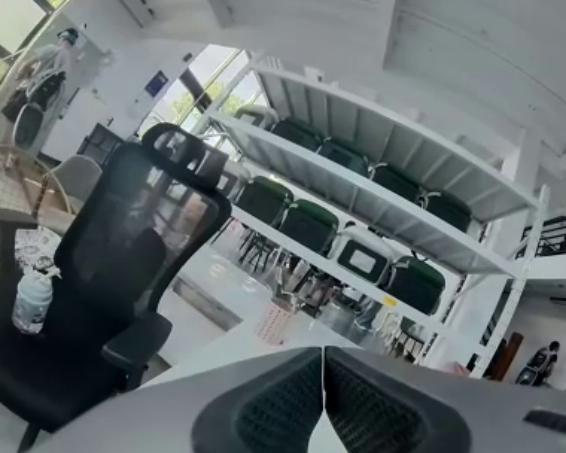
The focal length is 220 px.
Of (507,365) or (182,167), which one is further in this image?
(507,365)

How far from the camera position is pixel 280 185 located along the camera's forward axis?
135.0 centimetres

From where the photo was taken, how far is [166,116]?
4932mm

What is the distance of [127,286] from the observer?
27.89 inches

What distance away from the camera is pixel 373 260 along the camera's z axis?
1.09 meters

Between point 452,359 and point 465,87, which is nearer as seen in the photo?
point 452,359

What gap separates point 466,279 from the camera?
1.29 metres

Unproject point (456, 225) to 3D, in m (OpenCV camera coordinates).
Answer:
(0.947, -0.016, 1.016)

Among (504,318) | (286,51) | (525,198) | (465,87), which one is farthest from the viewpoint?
(286,51)

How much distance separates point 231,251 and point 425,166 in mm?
3910

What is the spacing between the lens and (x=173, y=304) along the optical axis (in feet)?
5.90

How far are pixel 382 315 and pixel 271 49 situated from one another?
17.385 ft

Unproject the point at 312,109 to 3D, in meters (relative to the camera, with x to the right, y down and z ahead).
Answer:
(0.188, -0.848, 1.532)

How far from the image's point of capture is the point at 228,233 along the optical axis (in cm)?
533.0

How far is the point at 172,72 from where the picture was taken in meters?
4.17

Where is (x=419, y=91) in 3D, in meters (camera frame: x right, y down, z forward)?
(1.185, -1.266, 1.660)

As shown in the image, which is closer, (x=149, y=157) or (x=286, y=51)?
(x=149, y=157)

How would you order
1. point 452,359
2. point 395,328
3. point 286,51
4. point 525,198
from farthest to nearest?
point 395,328 > point 286,51 > point 452,359 > point 525,198

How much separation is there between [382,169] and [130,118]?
492.6cm

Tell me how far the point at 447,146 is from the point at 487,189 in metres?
0.44

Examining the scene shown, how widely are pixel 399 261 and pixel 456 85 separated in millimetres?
1852

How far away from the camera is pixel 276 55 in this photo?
7.648 feet

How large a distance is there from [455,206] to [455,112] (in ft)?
3.99
